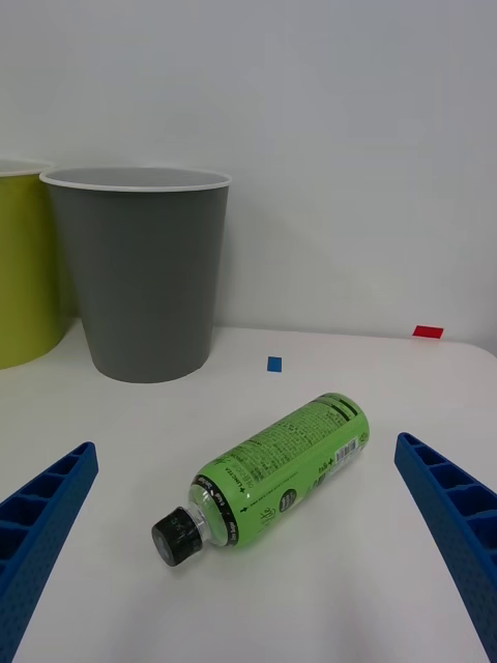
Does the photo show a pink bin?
No

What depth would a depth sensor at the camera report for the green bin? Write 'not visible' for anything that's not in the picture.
I'd say 475 mm.

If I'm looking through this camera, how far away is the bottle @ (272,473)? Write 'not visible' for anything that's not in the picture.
Roughly 299 mm from the viewpoint.

